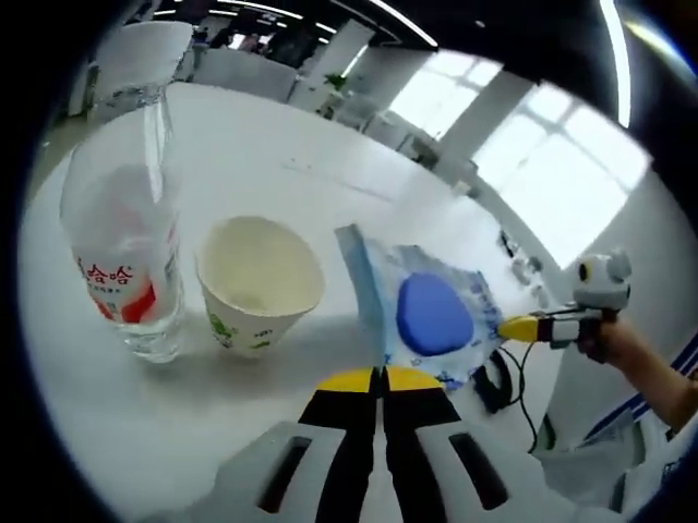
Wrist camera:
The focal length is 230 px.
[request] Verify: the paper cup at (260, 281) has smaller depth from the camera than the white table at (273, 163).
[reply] yes
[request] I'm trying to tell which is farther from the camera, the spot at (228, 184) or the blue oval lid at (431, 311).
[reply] spot at (228, 184)
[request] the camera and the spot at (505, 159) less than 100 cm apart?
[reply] no
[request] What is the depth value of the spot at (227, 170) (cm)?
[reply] 25.8
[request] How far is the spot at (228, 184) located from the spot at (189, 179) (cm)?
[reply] 5.7
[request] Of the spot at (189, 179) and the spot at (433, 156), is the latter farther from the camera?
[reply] yes
